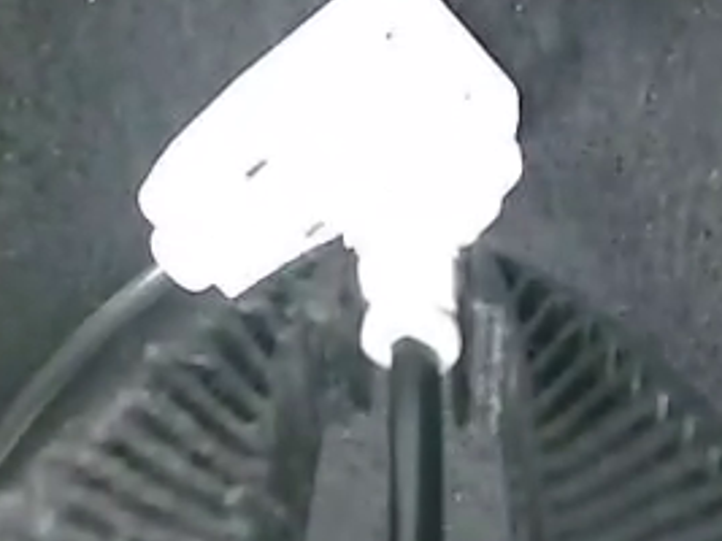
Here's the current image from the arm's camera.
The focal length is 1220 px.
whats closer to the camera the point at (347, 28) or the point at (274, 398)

point at (274, 398)

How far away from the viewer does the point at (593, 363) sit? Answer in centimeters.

10.9

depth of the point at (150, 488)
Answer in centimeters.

9.7

